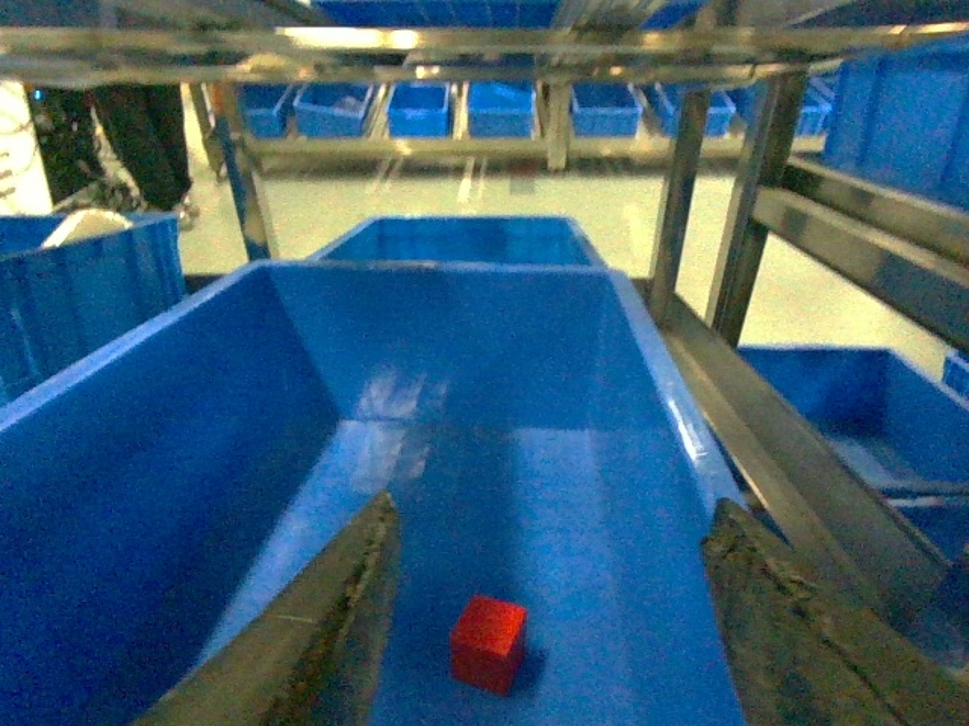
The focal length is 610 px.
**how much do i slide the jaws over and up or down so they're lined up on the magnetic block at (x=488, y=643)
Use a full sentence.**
Relative to where the gripper currently aims, the magnetic block at (x=488, y=643) lies 1.8cm to the left and 22.1cm down.

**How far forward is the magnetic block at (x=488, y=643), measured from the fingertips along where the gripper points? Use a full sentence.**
The magnetic block at (x=488, y=643) lies ahead of the gripper tips, along the gripper axis, by 13.7cm.

